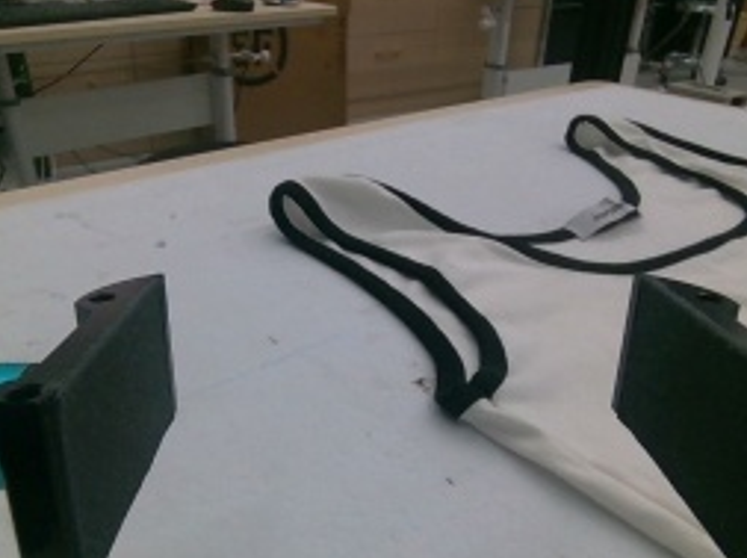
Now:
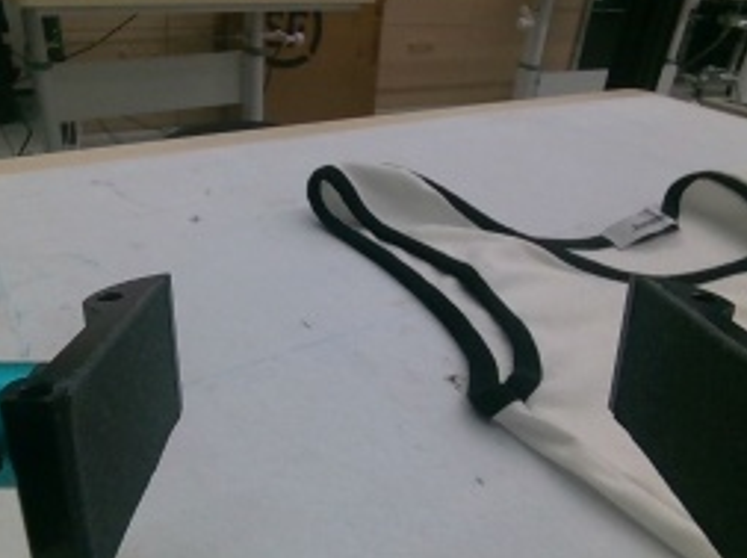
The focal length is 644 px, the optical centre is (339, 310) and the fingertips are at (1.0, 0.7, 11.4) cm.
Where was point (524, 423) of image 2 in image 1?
[490, 420]
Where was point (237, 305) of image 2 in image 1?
[205, 326]
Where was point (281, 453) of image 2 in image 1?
[252, 470]
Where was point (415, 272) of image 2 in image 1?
[380, 279]
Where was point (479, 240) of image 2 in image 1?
[443, 242]
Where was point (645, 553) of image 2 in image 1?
[614, 538]
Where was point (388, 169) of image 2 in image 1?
[349, 180]
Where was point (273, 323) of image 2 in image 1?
[240, 341]
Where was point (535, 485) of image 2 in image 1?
[505, 481]
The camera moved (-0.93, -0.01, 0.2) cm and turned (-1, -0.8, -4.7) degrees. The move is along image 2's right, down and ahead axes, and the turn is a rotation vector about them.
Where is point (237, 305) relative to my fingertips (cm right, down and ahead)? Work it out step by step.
Match in image 1: (205, 326)
Lens distortion: small
Corrected for the turn = (205, 326) rotated by (1, 0.8, 4.7) degrees = (214, 304)
Disparity in x = 214 − 237 = -23 px
Pixels from centre = 214 − 339 = -125 px
Depth = (focal length × move right − pixels from centre × move ahead) / disparity = (644 × (-0.93) − (-125) × 0.2) / (-23) = (-598.92 − (-25)) / (-23) = -573.92 / (-23) = 25.0 cm
Right of the camera = (x − centre x) × depth / focal length = (237 − 339) × 25.0 / 644 = -4.0 cm
Down from the camera = (y − centre y) × depth / focal length = (305 − 310) × 25.0 / 644 = -0.2 cm
From the fingertips = (right, down, depth) − fingertips = (-4.0, -0.2, 25.0) − (1.0, 0.7, 11.4) = (-5.0, -0.9, 13.6) cm
Is that point where the fingertips would close? no
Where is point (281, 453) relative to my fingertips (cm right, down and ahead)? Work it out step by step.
Match in image 1: (252, 470)
Lens distortion: small
Corrected for the turn = (252, 470) rotated by (1, 0.8, 4.7) degrees = (249, 451)
Disparity in x = 249 − 281 = -32 px
Pixels from centre = 249 − 339 = -90 px
Depth = (focal length × move right − pixels from centre × move ahead) / disparity = (644 × (-0.93) − (-90) × 0.2) / (-32) = (-598.92 − (-18)) / (-32) = -580.92 / (-32) = 18.2 cm
Right of the camera = (x − centre x) × depth / focal length = (281 − 339) × 18.2 / 644 = -1.6 cm
Down from the camera = (y − centre y) × depth / focal length = (453 − 310) × 18.2 / 644 = 4.0 cm
From the fingertips = (right, down, depth) − fingertips = (-1.6, 4.0, 18.2) − (1.0, 0.7, 11.4) = (-2.6, 3.3, 6.8) cm
Is that point where the fingertips would close? no
